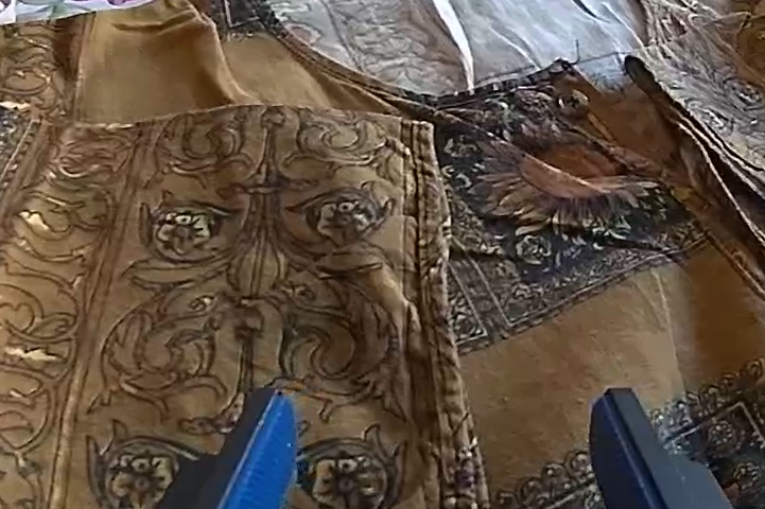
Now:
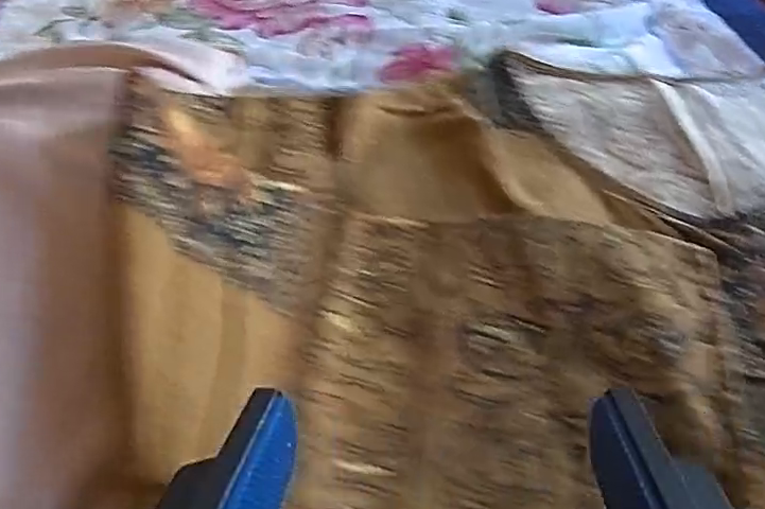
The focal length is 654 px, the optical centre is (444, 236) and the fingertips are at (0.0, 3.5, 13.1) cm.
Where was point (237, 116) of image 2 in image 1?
out of view
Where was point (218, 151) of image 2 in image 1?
out of view
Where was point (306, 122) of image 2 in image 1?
[38, 45]
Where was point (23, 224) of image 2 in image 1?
out of view
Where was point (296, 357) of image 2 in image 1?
out of view
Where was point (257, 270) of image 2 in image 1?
out of view
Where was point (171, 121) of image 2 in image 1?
out of view
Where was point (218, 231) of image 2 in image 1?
out of view
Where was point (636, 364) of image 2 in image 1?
[325, 241]
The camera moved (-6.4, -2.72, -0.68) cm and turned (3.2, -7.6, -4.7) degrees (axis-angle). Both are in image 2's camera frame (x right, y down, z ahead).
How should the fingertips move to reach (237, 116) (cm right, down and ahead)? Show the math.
Match in image 1: out of view, so can't triangulate
Estimated depth ≈ 20.7 cm
Right of the camera ≈ -6.9 cm
Down from the camera ≈ -4.0 cm
Offset = (right, down, depth) - fingertips = (-6.9, -4.0, 20.7) - (0.0, 3.5, 13.1) = (-6.9, -7.5, 7.6) cm
Would the fingertips close on that exact spot? no
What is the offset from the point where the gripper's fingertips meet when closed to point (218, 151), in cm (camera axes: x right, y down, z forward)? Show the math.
Match in image 1: out of view, so can't triangulate
Estimated depth ≈ 19.3 cm
Right of the camera ≈ -7.0 cm
Down from the camera ≈ -2.7 cm
Offset = (right, down, depth) - fingertips = (-7.0, -2.7, 19.3) - (0.0, 3.5, 13.1) = (-7.0, -6.2, 6.2) cm
Would the fingertips close on that exact spot? no
